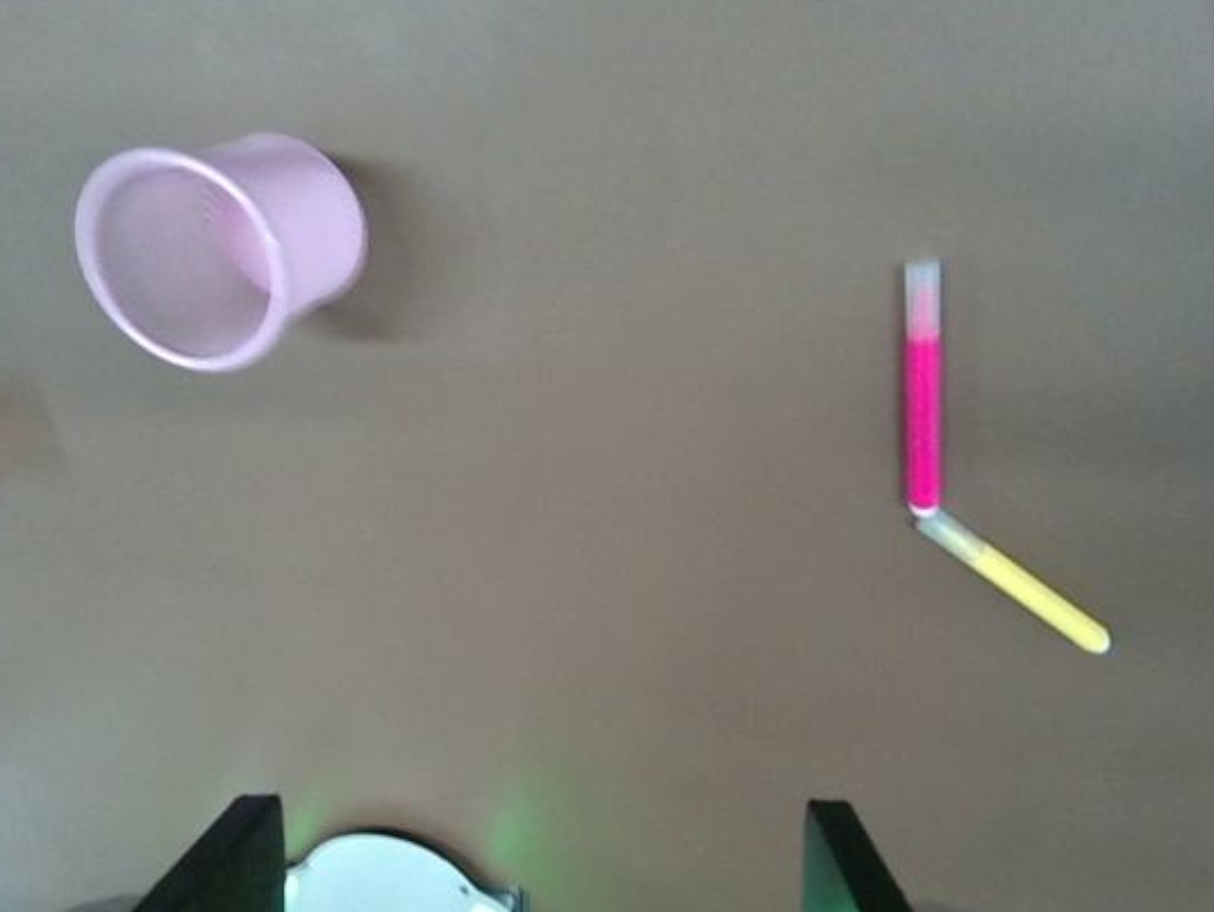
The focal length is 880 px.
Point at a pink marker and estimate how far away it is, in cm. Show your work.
Position in the image: (924, 274)
Opposite edges: (923, 262), (923, 515)
Size in the image = 515 - 262 = 253 px
Physical size ~ 12.8 cm
Distance = focal length * physical size / size in the image = 880 * 12.8 / 253 = 44.5 cm
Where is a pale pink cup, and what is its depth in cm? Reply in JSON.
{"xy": [208, 249], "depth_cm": 44.4}
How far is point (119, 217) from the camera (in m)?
0.376
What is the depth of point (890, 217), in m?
0.402
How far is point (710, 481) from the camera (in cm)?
48.0
